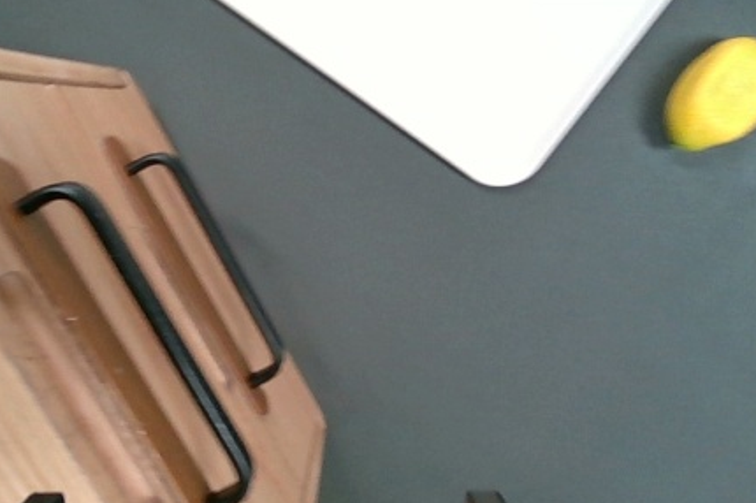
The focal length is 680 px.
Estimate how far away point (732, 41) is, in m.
0.47
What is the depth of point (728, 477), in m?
0.57
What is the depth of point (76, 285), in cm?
29.9
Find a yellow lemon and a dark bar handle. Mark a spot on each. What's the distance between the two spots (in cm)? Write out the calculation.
Yellow lemon: pixel (725, 94), depth: about 46.7 cm
Dark bar handle: pixel (220, 500), depth: about 31.4 cm
Offset in the image plane: about 40.4 cm
Depth offset = 46.7 - 31.4 = 15.3 cm
Total distance = sqrt(offset in the image plane^2 + depth offset^2) = sqrt(40.4^2 + 15.3^2) = 43.2 cm
